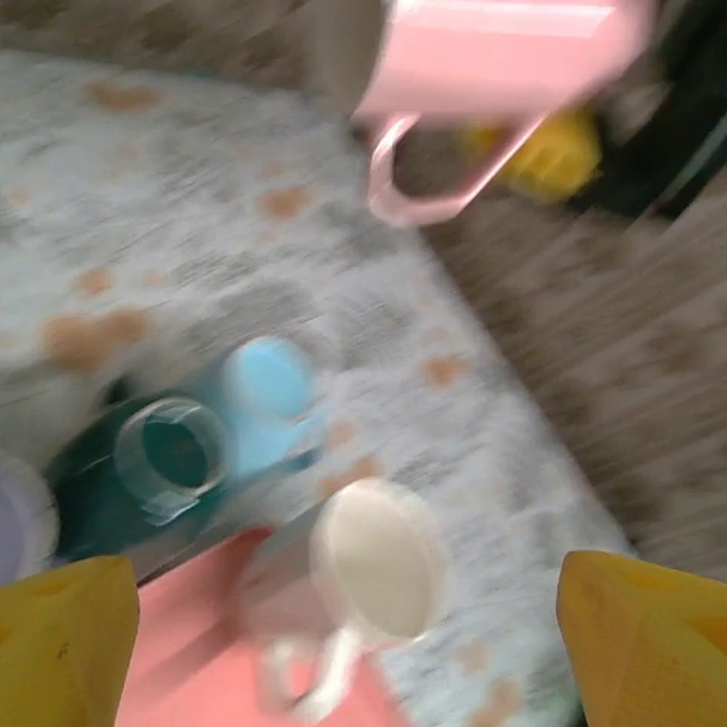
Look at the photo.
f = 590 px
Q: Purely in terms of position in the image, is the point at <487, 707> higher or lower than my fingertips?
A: lower
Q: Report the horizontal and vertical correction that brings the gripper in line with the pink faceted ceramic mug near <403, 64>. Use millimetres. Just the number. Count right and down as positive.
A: +19, -76
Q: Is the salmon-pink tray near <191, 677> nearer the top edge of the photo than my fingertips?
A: no
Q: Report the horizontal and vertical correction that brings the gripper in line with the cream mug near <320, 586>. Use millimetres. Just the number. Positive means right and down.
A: -10, +143
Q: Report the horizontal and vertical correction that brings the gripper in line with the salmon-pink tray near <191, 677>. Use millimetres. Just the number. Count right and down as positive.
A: -82, +223
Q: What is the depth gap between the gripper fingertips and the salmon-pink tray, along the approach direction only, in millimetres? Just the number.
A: 144
